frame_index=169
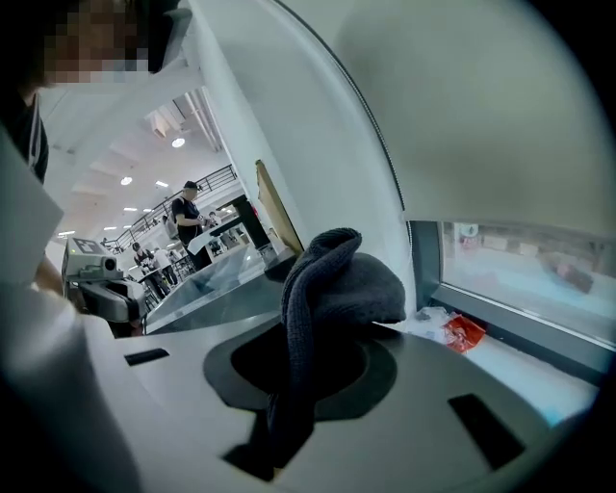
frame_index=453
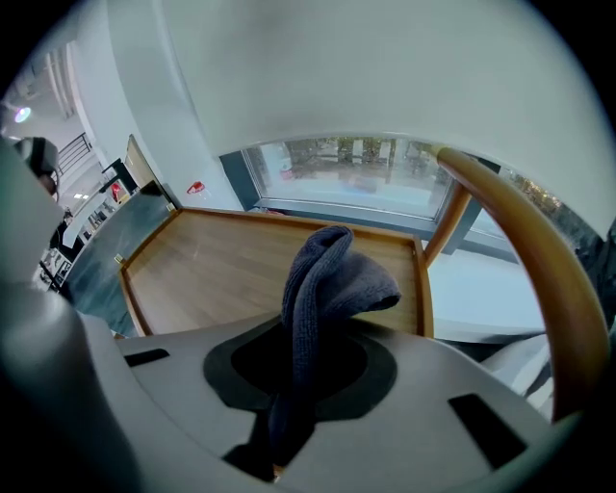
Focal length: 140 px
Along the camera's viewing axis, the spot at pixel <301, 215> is 26 in out.
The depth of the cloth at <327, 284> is 3 in.
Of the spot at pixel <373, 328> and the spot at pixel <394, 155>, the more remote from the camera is the spot at pixel <394, 155>.
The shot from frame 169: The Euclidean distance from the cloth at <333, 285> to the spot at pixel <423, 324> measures 19 in.
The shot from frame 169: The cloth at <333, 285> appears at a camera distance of 3 in.
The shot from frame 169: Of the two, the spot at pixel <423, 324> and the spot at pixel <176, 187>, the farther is the spot at pixel <176, 187>.
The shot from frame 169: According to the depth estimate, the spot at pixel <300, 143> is 9 in from the camera.
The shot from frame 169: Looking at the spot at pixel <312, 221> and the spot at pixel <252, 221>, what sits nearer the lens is the spot at pixel <312, 221>.
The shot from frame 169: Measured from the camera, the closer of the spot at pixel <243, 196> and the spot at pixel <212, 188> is the spot at pixel <243, 196>.
